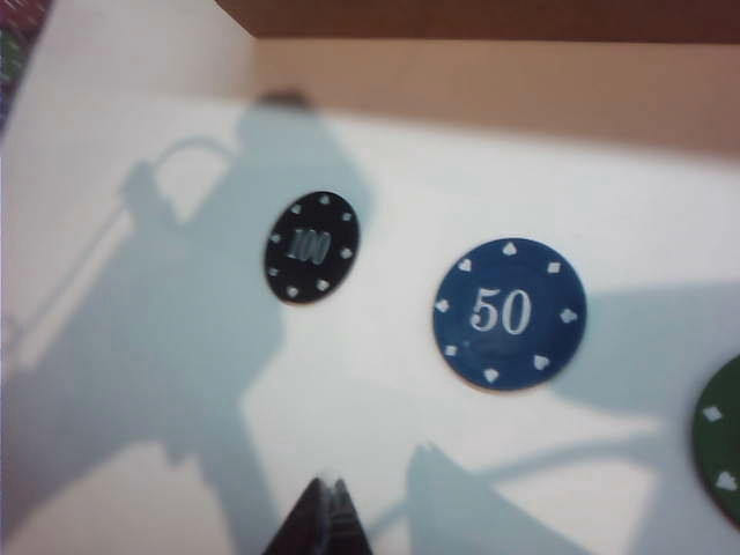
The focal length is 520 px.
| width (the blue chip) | 4 cm |
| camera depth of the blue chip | 13 cm |
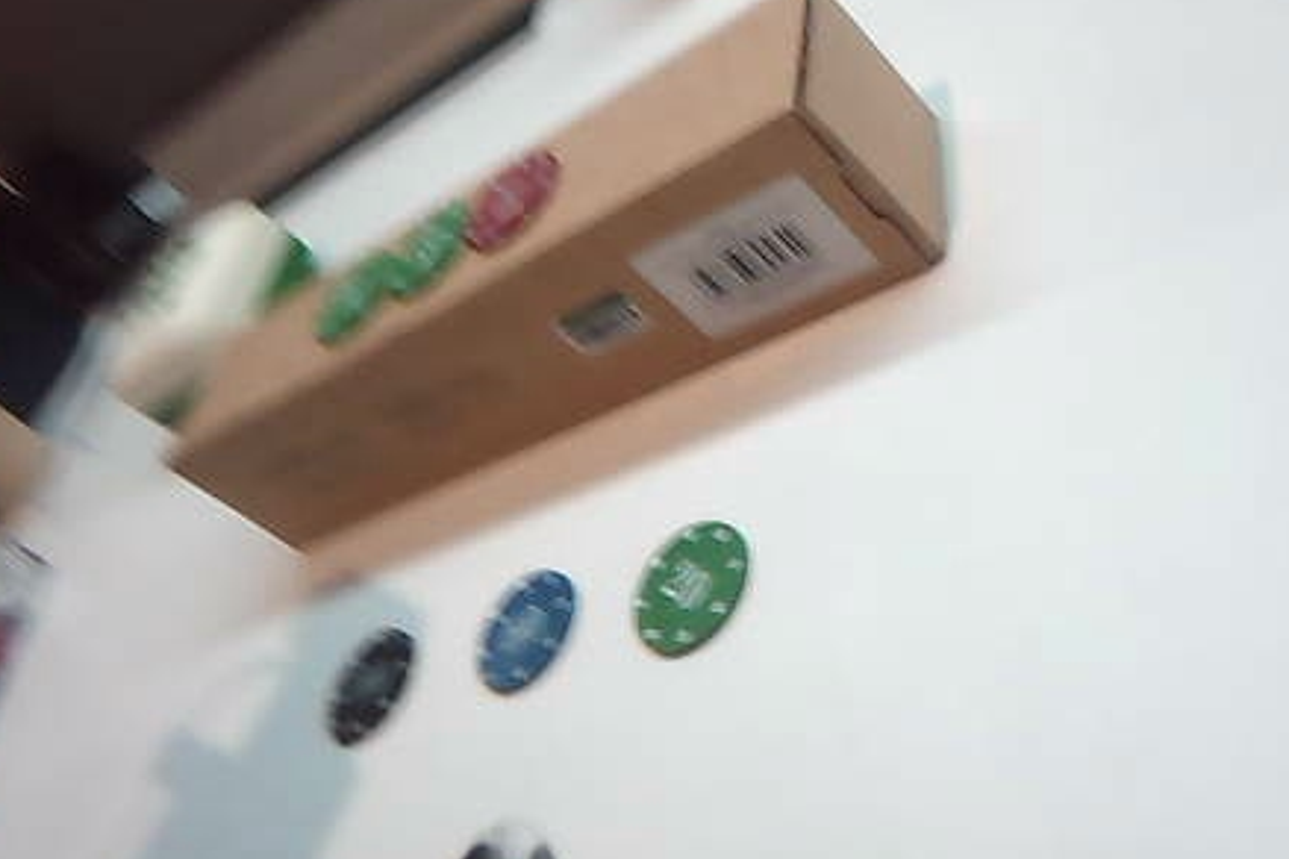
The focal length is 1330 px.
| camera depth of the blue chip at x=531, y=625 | 40 cm |
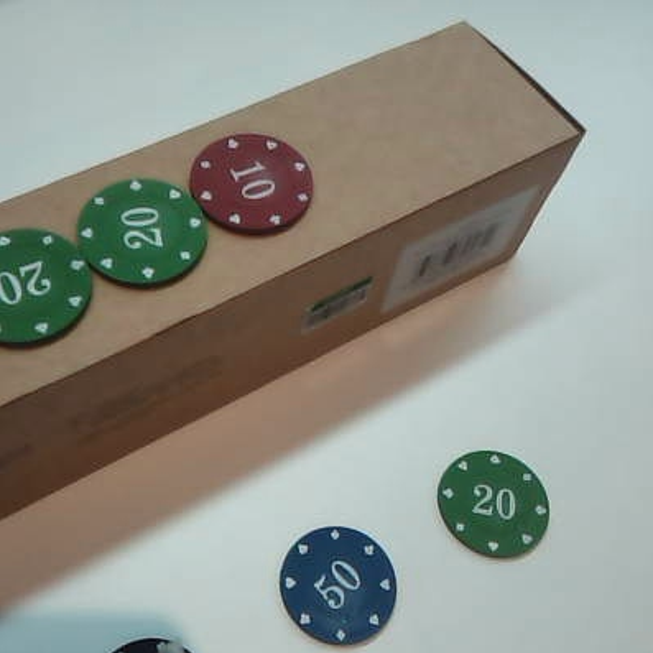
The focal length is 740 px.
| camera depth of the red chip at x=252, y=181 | 23 cm |
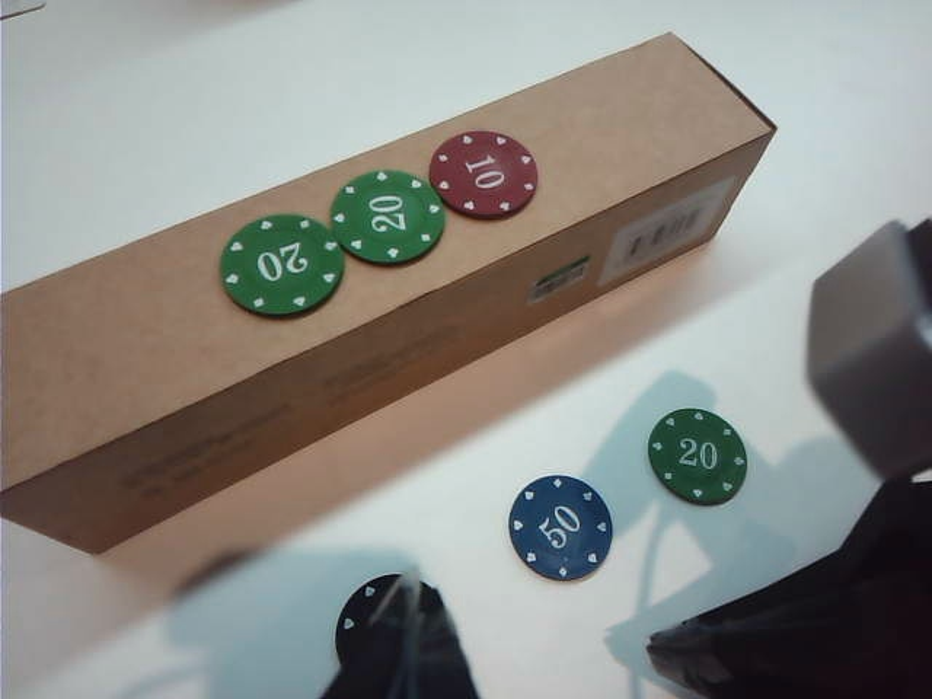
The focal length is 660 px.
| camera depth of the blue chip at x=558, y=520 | 25 cm |
